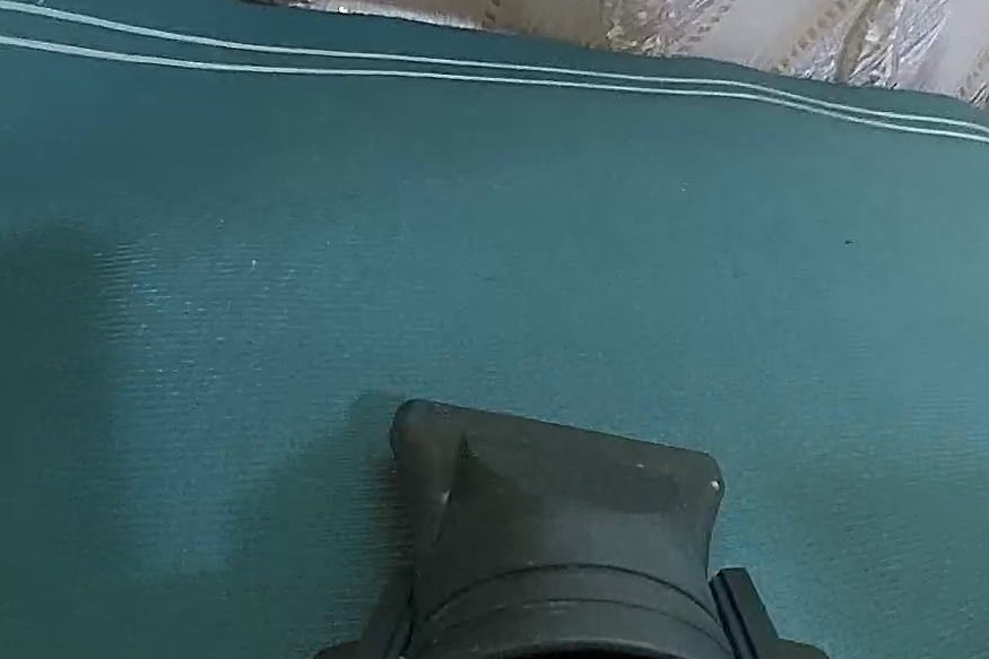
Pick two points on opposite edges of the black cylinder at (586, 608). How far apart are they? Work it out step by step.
Actual size ≈ 4.2 cm
Endpoints: (412, 609), (714, 608)
Apparent size = sqrt((714 - 412)^2 + (609 - 608)^2) = 302 px
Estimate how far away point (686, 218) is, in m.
0.23
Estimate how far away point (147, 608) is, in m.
0.11
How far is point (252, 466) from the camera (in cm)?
13.8
